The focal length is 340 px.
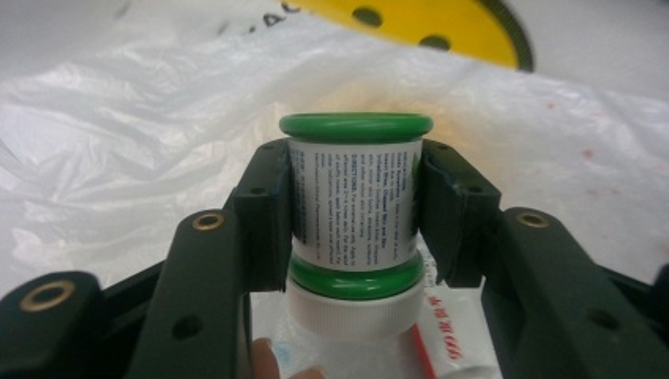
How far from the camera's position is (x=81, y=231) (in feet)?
0.49

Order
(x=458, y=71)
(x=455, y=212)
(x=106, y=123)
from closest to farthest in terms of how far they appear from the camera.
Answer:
1. (x=455, y=212)
2. (x=106, y=123)
3. (x=458, y=71)

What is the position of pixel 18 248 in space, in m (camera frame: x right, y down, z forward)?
(-0.137, 0.025, 0.148)

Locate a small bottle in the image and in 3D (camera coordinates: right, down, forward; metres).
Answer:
[354, 226], at (0.005, 0.009, 0.085)

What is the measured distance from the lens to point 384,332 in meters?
0.09

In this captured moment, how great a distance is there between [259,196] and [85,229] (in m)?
0.12

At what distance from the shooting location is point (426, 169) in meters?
0.09

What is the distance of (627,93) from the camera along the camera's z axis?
208mm

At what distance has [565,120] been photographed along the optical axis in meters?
0.20

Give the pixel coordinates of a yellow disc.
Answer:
[426,27]

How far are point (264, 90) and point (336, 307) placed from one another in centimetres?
14.1

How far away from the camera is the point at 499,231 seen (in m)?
0.07

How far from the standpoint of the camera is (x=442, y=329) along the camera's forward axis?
11.2 centimetres

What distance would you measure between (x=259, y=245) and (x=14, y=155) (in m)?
0.18

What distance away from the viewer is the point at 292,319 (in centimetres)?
12.8

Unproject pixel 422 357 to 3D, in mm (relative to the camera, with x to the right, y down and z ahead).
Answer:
(29, 55, 112)

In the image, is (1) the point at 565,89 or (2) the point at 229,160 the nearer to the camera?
(2) the point at 229,160

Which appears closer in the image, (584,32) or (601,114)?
(601,114)

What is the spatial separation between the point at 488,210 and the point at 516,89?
17.4 cm

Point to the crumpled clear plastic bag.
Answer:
[142,149]
